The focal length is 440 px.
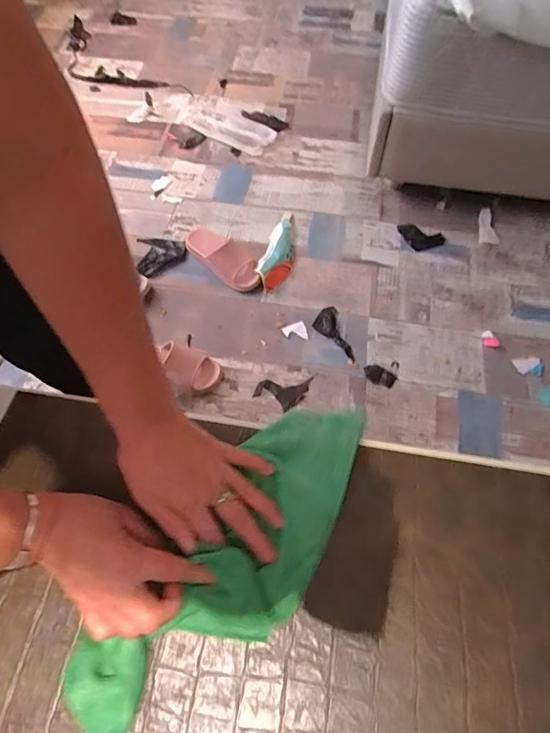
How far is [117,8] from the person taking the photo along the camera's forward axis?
1855 mm

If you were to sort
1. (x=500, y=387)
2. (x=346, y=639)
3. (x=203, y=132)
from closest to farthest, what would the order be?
(x=346, y=639) → (x=500, y=387) → (x=203, y=132)

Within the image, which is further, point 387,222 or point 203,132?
point 203,132

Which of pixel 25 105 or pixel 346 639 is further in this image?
pixel 346 639

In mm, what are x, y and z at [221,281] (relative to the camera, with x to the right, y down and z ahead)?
(-142, -224, 1154)

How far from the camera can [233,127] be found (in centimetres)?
144.3

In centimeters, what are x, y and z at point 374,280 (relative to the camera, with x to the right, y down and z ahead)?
(26.2, -22.6, 114.4)

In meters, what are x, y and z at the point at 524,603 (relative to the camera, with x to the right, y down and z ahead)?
(0.220, 0.209, 0.384)

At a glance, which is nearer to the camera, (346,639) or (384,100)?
(346,639)

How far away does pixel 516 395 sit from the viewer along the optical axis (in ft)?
3.204

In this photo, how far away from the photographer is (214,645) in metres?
0.373

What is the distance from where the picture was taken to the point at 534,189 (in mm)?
1148

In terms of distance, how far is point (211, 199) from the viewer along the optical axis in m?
1.280

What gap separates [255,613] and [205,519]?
0.296 feet

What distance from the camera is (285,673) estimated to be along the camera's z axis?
36.3 centimetres

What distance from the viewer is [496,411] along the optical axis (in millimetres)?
960

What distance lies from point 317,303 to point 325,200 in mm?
399

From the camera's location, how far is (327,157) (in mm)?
1395

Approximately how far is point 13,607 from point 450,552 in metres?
0.398

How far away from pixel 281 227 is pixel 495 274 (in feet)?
1.915

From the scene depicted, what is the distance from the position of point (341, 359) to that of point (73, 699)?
818mm

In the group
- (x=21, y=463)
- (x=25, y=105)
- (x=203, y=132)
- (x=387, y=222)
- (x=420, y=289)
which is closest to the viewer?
(x=25, y=105)

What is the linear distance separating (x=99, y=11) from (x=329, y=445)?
227.9 centimetres
